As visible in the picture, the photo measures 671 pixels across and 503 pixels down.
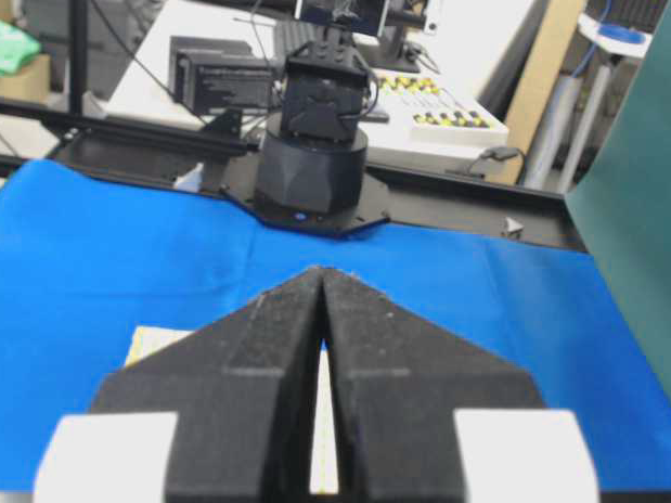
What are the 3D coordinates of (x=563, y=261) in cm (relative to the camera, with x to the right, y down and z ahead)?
(26.2, 1.2, 81.2)

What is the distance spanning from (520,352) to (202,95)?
637 mm

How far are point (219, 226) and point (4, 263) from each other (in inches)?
8.56

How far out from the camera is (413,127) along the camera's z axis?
1108mm

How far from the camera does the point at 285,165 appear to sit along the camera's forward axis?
2.479ft

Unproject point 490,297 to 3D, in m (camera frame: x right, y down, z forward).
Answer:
(0.159, 0.047, 0.723)

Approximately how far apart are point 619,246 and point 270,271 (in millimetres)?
360

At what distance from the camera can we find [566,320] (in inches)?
27.87

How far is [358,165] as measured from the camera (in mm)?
776

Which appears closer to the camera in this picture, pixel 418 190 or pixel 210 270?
pixel 210 270

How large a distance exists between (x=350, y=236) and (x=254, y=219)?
0.358 ft

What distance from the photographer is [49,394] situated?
514 mm

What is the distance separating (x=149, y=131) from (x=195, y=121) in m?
0.11

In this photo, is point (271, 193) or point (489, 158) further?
point (489, 158)

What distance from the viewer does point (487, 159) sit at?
111.7 centimetres

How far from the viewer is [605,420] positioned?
587 mm

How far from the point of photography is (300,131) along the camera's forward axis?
738 millimetres

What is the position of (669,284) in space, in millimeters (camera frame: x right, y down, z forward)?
(303, 30, 641)

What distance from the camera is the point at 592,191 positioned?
2.619 feet

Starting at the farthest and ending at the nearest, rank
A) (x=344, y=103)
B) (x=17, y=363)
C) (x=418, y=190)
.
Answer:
(x=418, y=190) > (x=344, y=103) > (x=17, y=363)

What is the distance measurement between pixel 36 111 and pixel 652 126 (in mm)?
759

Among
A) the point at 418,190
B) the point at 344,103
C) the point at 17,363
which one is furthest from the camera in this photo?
the point at 418,190
